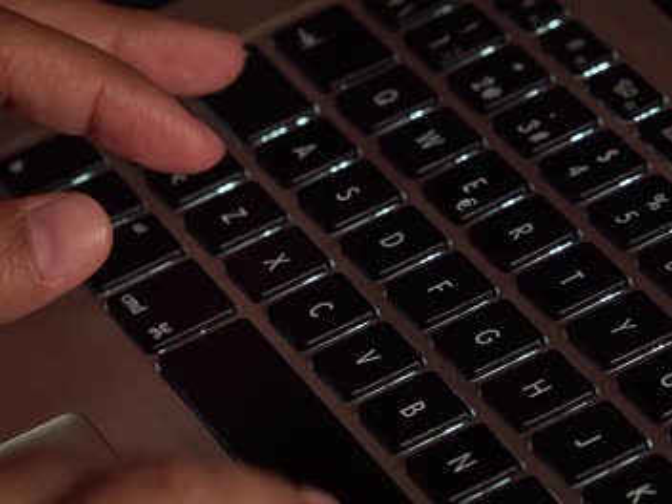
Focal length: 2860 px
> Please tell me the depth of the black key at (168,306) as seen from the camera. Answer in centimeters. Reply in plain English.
Around 46 cm.
